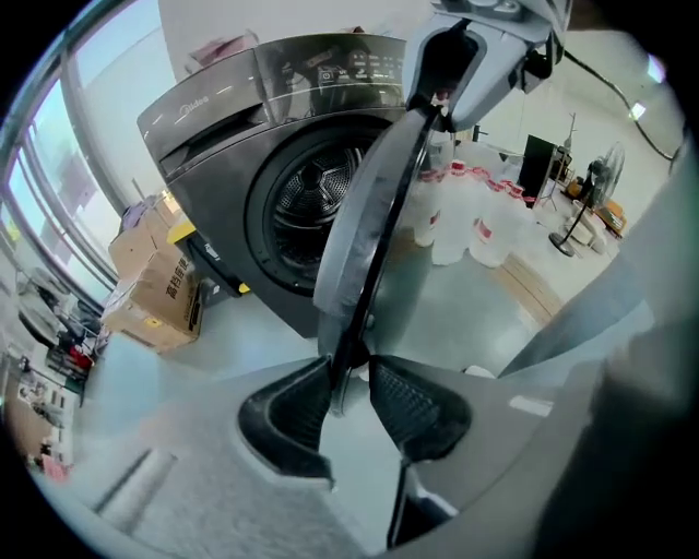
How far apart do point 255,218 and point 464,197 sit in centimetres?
82.2

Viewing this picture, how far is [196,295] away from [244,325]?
617mm

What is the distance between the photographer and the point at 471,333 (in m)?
0.616

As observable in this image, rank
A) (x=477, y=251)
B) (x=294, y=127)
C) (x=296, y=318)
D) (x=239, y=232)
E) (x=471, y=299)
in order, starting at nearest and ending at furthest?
(x=294, y=127)
(x=239, y=232)
(x=296, y=318)
(x=471, y=299)
(x=477, y=251)

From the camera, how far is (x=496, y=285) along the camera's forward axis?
734mm

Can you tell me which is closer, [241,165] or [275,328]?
[241,165]

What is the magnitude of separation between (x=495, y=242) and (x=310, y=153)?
3.559 ft

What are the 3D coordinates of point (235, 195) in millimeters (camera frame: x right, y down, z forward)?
(-198, -140, 238)

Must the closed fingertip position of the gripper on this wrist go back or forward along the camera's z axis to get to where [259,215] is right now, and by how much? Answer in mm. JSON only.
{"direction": "forward", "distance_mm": 169}

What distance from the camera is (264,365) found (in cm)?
68.9

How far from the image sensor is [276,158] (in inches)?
8.91

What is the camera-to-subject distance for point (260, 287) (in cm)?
40.4

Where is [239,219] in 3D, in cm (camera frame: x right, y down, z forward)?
(-20.6, -10.6, 26.9)

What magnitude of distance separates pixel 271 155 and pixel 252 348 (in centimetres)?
86.9

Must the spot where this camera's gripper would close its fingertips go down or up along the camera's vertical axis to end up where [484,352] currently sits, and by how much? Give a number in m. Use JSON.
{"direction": "down", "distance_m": 0.276}

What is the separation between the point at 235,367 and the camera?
683mm

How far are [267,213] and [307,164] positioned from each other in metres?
0.120

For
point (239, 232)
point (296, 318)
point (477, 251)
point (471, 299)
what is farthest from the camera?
point (477, 251)

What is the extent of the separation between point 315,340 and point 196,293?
3.521 ft

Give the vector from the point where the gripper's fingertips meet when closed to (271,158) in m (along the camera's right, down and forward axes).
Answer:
(-0.135, -0.246, 0.112)

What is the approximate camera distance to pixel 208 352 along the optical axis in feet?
2.445

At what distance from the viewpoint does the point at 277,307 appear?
1.585 feet

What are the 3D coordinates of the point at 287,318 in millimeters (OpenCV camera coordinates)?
(-211, 147, 540)

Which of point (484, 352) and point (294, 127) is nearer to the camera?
point (294, 127)

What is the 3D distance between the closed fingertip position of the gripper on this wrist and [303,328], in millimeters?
564

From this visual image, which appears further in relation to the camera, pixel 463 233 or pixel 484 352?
pixel 463 233

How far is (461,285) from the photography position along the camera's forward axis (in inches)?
30.26
